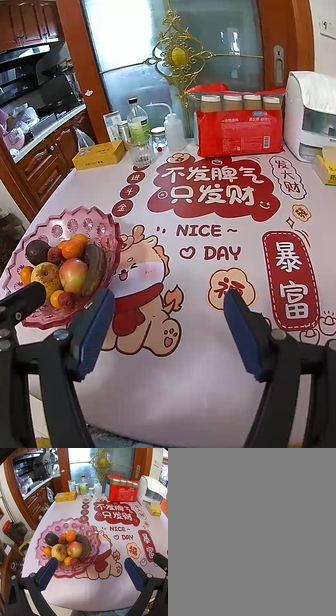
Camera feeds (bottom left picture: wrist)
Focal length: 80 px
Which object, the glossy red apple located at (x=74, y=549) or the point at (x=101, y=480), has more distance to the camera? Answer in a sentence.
Between the glossy red apple located at (x=74, y=549) and the point at (x=101, y=480), the greater distance from the camera belongs to the point at (x=101, y=480).
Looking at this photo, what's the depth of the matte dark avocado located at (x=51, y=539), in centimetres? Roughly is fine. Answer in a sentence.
The matte dark avocado located at (x=51, y=539) is at a depth of 32 centimetres.
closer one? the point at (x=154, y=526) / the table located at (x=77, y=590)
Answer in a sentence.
Of the table located at (x=77, y=590) and the point at (x=154, y=526), the one nearer the lens is the table located at (x=77, y=590).
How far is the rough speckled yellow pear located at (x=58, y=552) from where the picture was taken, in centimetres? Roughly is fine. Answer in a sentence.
Measured from the camera, the rough speckled yellow pear located at (x=58, y=552) is 29 centimetres away.
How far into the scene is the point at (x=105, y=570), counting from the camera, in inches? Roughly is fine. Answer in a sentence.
In camera coordinates, the point at (x=105, y=570) has a depth of 11 inches.
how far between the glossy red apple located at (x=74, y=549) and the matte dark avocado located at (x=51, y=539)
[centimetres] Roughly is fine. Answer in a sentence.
Taking depth into account, the glossy red apple located at (x=74, y=549) and the matte dark avocado located at (x=51, y=539) are 11 centimetres apart.
